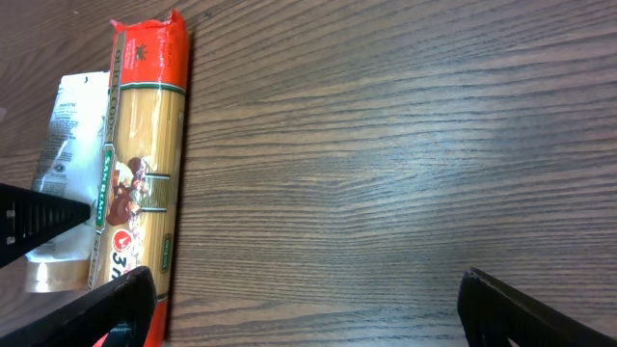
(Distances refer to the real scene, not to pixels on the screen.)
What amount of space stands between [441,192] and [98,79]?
0.323 m

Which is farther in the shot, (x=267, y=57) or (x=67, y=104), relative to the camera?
(x=67, y=104)

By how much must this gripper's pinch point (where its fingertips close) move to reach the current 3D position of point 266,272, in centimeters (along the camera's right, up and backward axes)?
(-3.1, -4.5, -15.4)

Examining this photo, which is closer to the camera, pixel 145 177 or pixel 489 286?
pixel 489 286

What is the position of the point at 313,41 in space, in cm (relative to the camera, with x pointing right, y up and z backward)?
(0.6, 10.2, -24.5)

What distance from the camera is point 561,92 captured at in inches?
7.28

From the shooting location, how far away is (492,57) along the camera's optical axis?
0.199 m

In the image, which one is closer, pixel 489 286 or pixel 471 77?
pixel 489 286

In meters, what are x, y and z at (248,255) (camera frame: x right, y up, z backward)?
(-0.047, -0.069, -0.256)

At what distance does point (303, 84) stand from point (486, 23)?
131 mm

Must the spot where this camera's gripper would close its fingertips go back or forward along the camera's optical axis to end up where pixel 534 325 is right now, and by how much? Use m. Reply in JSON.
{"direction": "back", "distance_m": 0.030}

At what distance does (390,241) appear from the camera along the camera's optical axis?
0.216 meters

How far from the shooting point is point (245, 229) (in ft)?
0.848

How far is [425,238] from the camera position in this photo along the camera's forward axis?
0.682ft

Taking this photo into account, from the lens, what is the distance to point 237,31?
272 mm

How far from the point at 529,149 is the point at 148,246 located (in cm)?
28.5

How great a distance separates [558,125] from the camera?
0.606 ft

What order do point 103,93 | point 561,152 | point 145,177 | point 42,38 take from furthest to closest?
point 42,38 → point 103,93 → point 145,177 → point 561,152

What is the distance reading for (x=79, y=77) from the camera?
31.0 cm

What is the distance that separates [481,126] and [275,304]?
7.71 inches

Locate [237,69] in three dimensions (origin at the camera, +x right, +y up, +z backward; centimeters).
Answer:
(-5.9, 8.8, -27.0)

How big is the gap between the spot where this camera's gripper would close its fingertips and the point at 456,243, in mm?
145

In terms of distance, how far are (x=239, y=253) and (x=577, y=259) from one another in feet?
0.745

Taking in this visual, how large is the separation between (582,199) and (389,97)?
0.421ft

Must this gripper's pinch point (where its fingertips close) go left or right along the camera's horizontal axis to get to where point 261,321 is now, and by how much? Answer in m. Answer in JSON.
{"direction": "left", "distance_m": 0.035}

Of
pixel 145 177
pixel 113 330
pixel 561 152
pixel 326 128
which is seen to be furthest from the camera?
pixel 145 177

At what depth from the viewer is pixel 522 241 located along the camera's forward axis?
0.616 ft
